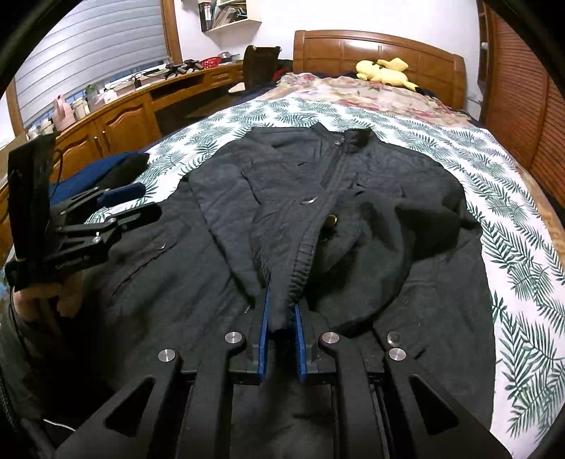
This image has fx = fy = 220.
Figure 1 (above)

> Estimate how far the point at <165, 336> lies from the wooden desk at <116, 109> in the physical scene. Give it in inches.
47.3 in
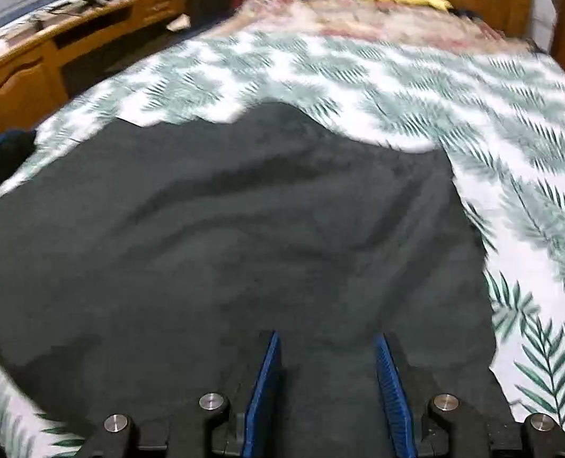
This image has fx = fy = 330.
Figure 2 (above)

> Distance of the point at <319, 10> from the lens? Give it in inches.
48.1 in
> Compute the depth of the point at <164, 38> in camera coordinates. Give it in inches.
55.0 in
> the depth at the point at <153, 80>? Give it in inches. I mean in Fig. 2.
29.1 in
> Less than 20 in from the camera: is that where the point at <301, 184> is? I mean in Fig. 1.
yes
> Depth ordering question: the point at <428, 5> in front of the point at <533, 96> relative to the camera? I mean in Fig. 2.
no
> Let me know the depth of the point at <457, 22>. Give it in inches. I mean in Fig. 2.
42.9 in
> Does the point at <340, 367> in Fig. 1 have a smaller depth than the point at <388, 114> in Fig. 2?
yes
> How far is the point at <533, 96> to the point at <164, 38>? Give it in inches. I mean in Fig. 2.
63.3 in
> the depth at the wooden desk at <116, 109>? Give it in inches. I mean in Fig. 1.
28.4 in
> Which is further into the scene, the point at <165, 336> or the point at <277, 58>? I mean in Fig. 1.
the point at <277, 58>
